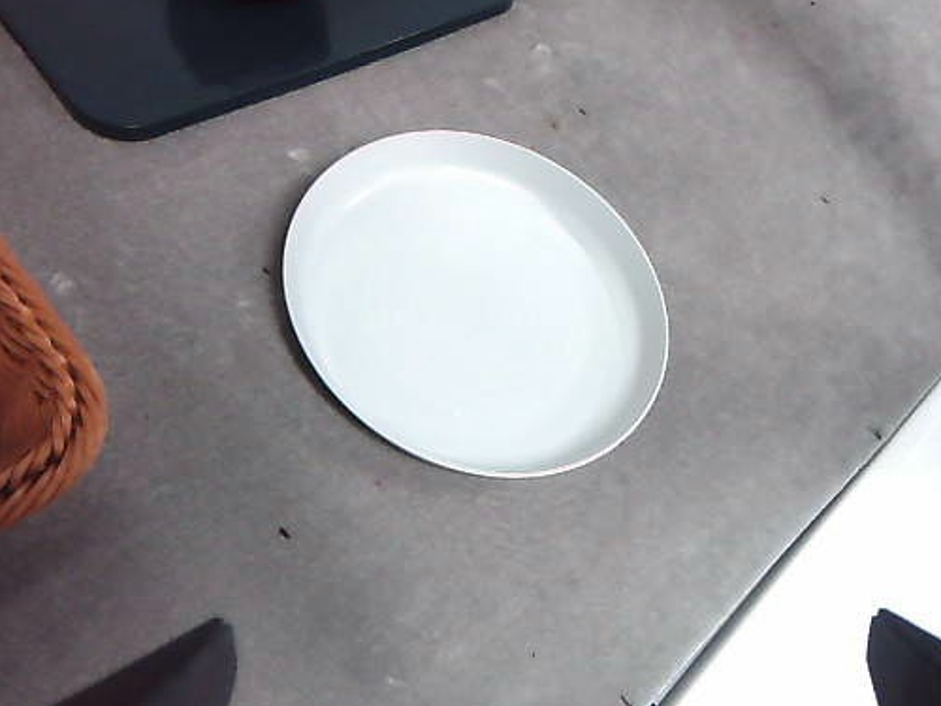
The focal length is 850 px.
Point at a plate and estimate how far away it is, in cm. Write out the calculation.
Pixel: (475, 300)
Endpoints: (308, 187), (641, 421)
Size in the image = √((641 - 308)² + (421 - 187)²) = 407 px
Actual size ≈ 19.0 cm
Depth = focal length × actual size / size in the image = 850 × 19.0 / 407 = 39.7 cm
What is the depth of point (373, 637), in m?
0.339
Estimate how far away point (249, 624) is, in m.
0.324
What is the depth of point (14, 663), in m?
0.292
